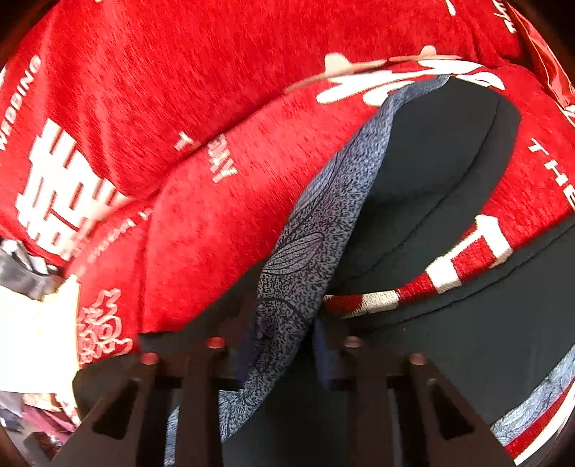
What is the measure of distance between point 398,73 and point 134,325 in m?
0.57

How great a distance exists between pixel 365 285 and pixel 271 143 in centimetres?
20.4

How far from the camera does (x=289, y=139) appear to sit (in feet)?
0.82

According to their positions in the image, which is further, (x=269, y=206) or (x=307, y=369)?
(x=269, y=206)

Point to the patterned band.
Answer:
(306, 251)

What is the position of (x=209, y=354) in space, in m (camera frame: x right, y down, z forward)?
(-0.029, 0.044, 0.069)

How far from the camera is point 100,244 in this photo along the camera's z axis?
13.74 inches

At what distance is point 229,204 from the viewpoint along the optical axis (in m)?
0.23

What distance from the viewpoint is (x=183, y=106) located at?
0.26m

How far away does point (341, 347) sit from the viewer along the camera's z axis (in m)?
0.08

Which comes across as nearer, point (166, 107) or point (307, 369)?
point (307, 369)

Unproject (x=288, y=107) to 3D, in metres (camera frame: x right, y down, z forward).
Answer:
(0.002, -0.183, 0.284)

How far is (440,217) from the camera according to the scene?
12.4cm

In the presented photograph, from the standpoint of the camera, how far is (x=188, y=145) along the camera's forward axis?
32.1cm

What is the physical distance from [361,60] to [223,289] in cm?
37.9

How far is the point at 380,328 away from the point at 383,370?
0.209ft

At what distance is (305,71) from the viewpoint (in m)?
0.26

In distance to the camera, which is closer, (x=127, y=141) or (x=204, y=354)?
(x=204, y=354)
